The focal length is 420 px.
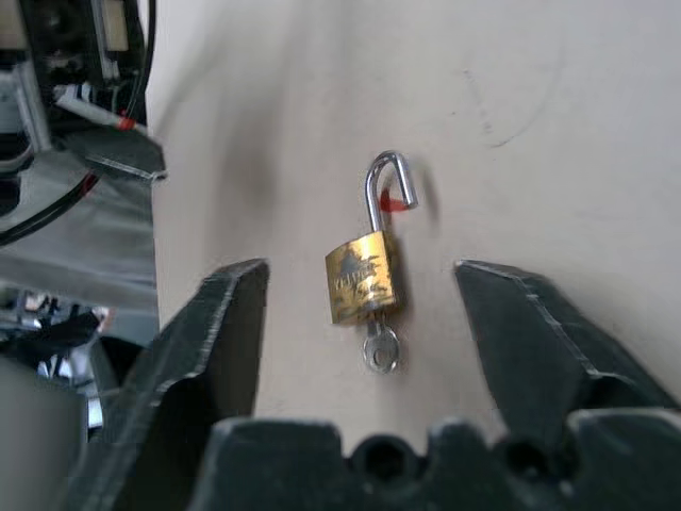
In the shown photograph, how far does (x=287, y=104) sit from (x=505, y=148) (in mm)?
116

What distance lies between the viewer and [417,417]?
11.4cm

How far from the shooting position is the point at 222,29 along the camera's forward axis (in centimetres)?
27.3

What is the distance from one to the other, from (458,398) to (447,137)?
7.3cm

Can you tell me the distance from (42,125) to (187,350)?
0.472ft

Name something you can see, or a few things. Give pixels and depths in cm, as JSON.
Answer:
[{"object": "key", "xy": [381, 348], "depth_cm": 12.8}, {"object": "brass padlock", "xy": [363, 279], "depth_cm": 12.7}, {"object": "small red scrap", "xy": [396, 202], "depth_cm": 13.5}]

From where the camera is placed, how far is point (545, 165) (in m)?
0.10

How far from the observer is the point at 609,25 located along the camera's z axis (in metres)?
0.10

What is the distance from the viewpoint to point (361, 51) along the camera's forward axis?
0.16 meters

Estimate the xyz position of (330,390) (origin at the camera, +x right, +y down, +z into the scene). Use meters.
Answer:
(-0.001, 0.045, 0.141)

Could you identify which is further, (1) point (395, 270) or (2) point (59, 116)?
(2) point (59, 116)

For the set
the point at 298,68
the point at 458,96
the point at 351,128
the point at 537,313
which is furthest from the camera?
the point at 298,68

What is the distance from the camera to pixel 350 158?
0.512ft

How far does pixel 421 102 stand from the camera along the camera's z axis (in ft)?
0.44

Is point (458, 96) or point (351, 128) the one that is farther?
point (351, 128)

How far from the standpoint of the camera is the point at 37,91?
155 millimetres

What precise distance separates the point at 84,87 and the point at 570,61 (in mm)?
170

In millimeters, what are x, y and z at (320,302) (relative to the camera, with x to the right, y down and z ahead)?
(-5, 17, 155)
